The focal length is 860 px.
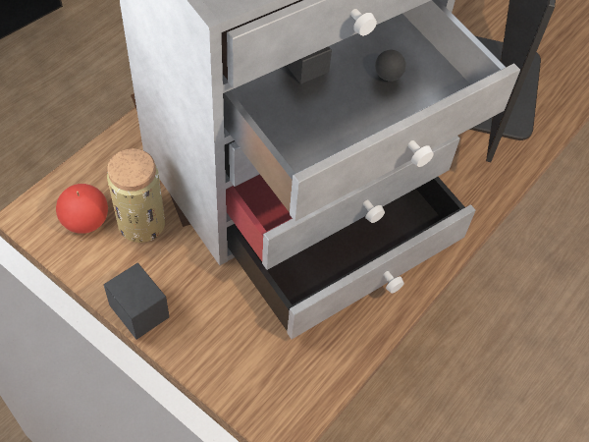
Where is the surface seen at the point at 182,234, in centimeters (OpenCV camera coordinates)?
(-17.3, 2.0, 133.1)

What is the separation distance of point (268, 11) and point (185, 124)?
0.824 ft

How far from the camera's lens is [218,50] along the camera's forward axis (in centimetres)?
91.8

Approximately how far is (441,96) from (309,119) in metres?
0.177

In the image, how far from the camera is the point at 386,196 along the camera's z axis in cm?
122.2

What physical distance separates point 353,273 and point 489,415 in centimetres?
96.0

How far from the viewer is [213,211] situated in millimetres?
1193

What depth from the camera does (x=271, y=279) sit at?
120.5 centimetres

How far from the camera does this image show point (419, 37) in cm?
115.6

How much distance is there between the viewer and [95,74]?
2.489 meters

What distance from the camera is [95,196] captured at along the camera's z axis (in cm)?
128.4

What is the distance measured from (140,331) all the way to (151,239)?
157mm

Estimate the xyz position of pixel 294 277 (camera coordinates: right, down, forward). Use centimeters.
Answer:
(-0.1, 8.4, 128.0)

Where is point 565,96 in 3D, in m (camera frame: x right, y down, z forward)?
(0.489, -0.224, 1.525)

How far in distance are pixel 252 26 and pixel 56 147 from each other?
5.096 ft

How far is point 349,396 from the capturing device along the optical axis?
3.949 feet

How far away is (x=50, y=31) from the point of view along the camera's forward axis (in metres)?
2.567

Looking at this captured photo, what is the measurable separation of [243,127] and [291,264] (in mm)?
345
